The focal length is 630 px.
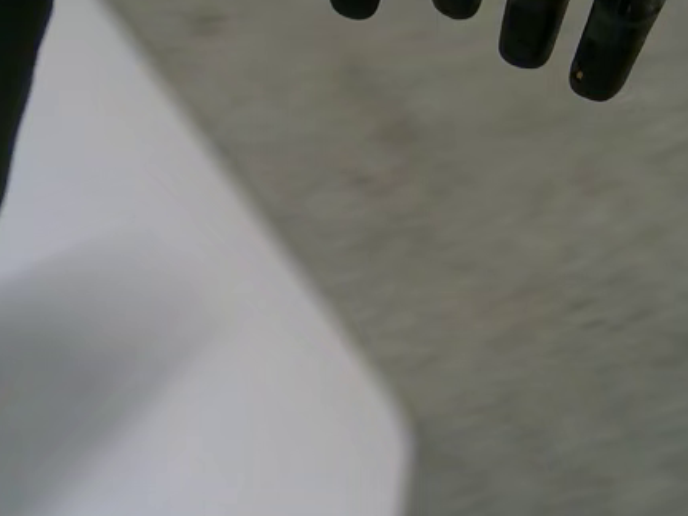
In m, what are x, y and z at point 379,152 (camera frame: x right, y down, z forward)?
(0.032, -0.097, 0.572)

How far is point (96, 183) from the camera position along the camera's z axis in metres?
0.41

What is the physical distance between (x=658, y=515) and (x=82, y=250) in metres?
0.60

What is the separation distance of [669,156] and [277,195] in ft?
1.14

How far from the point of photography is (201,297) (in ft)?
1.46

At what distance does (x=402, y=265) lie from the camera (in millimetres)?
602

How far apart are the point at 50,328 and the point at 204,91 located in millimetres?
333

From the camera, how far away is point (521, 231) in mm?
571

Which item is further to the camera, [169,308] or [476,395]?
[476,395]

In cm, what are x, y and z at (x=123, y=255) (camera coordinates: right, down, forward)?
(-13.9, -0.2, 39.4)

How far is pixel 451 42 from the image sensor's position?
1.744 ft

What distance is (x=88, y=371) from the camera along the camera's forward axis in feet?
1.04

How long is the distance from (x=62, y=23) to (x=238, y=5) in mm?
150

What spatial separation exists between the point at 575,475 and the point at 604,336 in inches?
6.02

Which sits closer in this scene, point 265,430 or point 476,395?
point 265,430

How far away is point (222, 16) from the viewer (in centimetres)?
56.0

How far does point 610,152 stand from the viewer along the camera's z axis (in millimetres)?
536

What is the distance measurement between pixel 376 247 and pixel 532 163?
0.16 m

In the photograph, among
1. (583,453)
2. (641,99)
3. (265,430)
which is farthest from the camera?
(583,453)

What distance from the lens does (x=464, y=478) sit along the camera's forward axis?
2.169 ft

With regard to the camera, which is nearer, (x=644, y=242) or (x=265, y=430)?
(x=265, y=430)

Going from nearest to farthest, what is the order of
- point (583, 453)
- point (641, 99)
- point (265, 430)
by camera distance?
1. point (265, 430)
2. point (641, 99)
3. point (583, 453)

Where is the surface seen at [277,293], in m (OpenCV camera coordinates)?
(-0.059, 0.032, 0.560)
